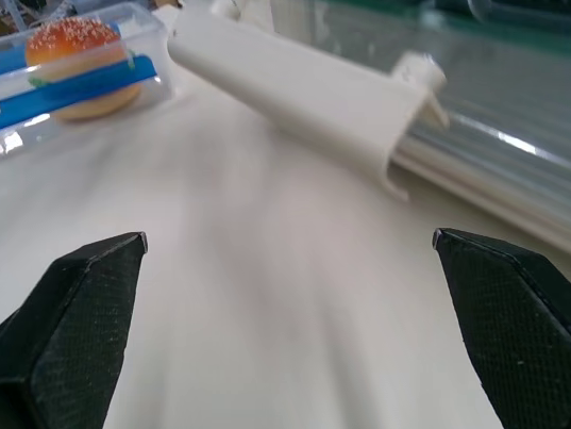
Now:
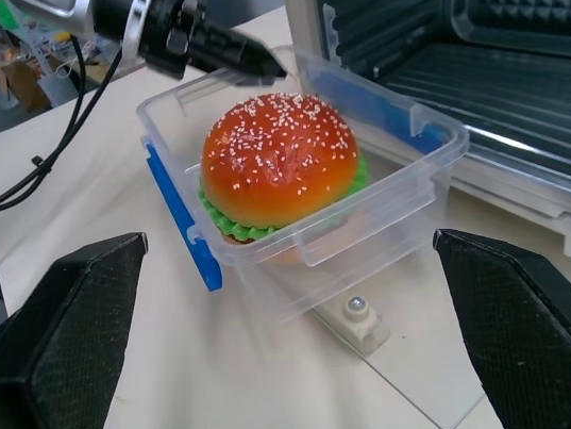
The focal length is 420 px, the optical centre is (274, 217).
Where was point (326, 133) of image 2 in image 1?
moved
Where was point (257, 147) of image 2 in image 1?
moved
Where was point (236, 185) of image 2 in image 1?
moved
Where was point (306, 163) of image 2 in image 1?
moved
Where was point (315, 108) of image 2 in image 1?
moved
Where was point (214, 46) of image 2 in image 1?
moved
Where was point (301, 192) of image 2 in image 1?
moved
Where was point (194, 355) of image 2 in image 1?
hidden
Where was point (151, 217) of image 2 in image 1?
[83, 203]
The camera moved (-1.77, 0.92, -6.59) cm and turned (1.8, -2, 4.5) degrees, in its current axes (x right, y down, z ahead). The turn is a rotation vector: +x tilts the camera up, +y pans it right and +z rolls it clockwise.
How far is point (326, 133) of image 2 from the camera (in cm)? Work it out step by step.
Same point in image 1: it moved, so can't triangulate
Depth by eye ~ 21.6 cm
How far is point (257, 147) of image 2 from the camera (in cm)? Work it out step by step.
Same point in image 1: it moved, so can't triangulate
Depth by eye ~ 21.1 cm
